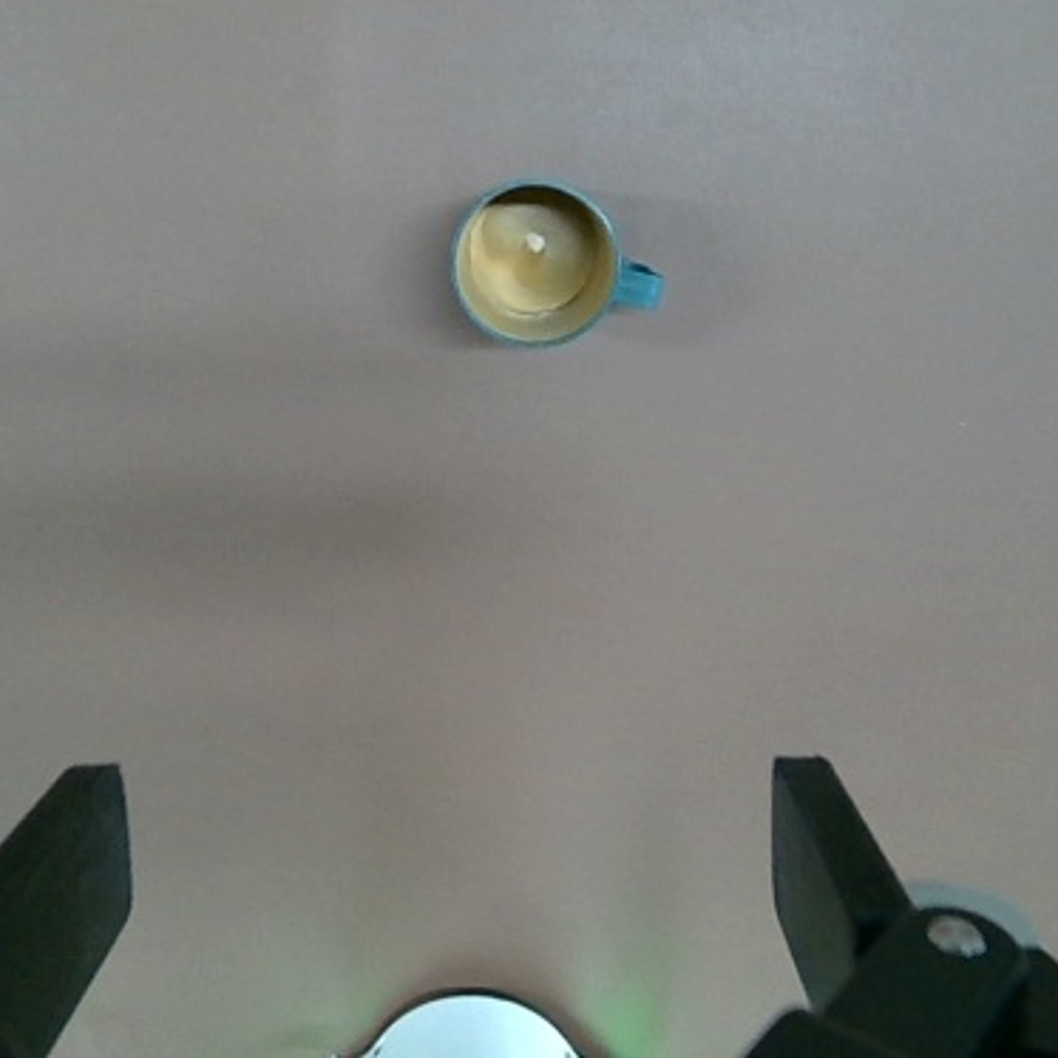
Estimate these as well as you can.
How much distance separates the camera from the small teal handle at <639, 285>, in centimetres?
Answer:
62.0 centimetres.
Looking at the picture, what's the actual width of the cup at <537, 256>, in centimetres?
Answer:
9.2 centimetres.
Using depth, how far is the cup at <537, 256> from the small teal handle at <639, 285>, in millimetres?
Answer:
60 millimetres.
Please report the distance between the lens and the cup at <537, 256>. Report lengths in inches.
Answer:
24.7 inches.
